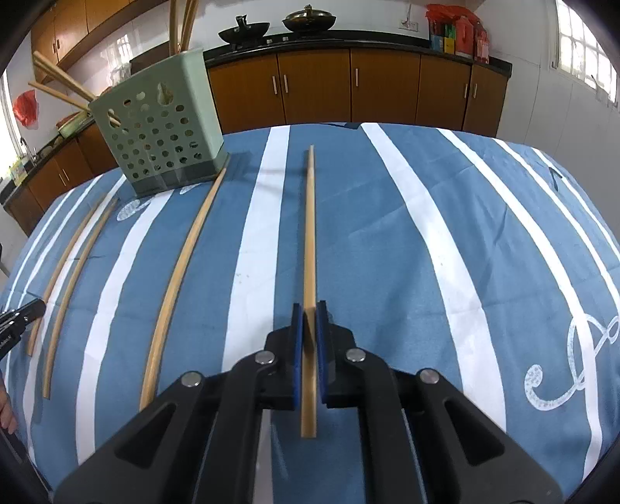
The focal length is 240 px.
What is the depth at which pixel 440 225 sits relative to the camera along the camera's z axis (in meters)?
0.166

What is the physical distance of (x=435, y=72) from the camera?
0.940 meters

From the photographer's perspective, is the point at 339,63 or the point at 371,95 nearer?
the point at 339,63

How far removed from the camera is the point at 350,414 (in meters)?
0.093

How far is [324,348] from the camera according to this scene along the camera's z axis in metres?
0.084

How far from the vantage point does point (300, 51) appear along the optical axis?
890 millimetres

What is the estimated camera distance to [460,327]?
4.49 inches

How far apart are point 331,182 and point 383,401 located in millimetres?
188

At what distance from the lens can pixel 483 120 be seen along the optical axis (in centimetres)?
113.8

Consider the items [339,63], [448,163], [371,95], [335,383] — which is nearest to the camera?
[335,383]

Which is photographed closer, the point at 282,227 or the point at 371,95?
the point at 282,227

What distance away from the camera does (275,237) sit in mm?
171

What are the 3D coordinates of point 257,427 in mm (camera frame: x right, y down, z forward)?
(-14, 47, 50)

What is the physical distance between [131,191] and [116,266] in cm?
14.7

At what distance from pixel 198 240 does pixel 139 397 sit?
0.127 meters

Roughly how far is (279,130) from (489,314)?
0.326 meters

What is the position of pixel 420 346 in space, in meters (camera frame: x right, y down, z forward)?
(0.060, 0.050, 0.111)

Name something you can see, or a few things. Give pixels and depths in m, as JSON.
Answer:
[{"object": "chopstick", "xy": [309, 240], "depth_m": 0.163}]
